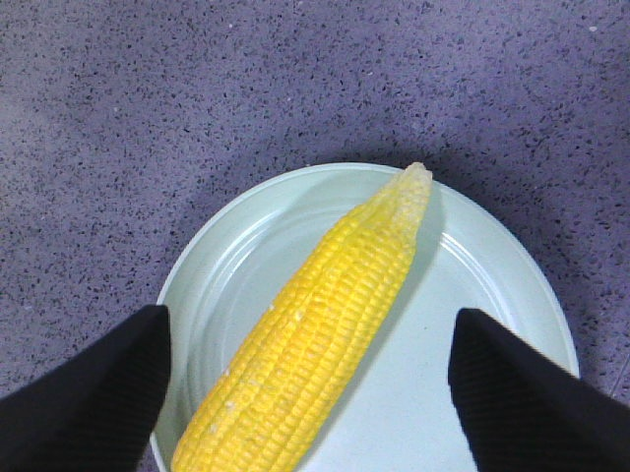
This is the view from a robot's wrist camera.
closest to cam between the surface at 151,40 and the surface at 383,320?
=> Pretty sure it's the surface at 383,320.
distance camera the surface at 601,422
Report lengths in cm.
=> The surface at 601,422 sits about 7 cm away.
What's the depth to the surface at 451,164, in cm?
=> Looks like 24 cm.
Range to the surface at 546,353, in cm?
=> The depth is 20 cm.
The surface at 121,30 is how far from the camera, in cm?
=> About 29 cm from the camera.
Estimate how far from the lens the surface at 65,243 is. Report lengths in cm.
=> 28 cm, roughly.
